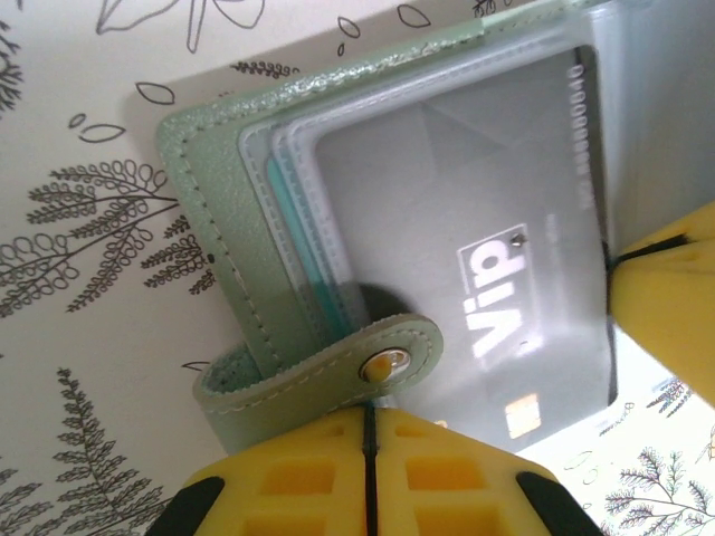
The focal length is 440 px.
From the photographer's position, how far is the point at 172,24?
66 mm

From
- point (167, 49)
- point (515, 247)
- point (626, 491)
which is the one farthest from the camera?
point (626, 491)

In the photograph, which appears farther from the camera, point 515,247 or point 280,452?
point 515,247

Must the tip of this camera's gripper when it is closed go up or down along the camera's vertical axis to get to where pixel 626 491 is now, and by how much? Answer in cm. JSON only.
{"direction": "down", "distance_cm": 4.4}

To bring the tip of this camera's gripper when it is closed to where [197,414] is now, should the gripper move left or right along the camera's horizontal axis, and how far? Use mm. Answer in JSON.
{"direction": "left", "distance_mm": 33}

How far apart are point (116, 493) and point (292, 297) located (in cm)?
5.0

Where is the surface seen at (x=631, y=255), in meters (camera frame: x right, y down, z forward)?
(0.063, -0.003, 0.100)

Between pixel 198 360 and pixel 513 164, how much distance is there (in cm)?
7.2

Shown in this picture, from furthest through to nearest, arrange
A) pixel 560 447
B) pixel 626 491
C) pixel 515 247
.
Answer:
1. pixel 626 491
2. pixel 560 447
3. pixel 515 247

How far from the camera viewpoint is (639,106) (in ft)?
0.33

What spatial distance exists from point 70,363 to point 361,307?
0.05m

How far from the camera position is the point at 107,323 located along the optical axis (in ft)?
0.24

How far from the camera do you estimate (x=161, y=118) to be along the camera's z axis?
0.226 ft

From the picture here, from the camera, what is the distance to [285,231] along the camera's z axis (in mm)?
76

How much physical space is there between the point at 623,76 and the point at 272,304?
0.297ft

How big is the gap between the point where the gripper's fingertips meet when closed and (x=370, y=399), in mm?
11

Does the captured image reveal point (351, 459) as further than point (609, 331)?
No

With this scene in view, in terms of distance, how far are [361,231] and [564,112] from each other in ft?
0.16

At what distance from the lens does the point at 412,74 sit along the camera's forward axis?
0.08 m

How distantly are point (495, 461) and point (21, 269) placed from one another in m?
0.08

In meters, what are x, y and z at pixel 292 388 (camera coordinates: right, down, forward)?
(-0.012, 0.021, 0.077)

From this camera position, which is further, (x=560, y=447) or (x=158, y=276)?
(x=560, y=447)

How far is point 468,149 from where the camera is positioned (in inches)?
3.26

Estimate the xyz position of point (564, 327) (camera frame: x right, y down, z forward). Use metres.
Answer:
(0.048, 0.014, 0.102)

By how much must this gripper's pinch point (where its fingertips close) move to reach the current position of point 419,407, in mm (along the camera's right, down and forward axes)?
(11, -4, 1)

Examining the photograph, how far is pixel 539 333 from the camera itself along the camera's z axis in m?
0.10

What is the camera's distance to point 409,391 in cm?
9.3
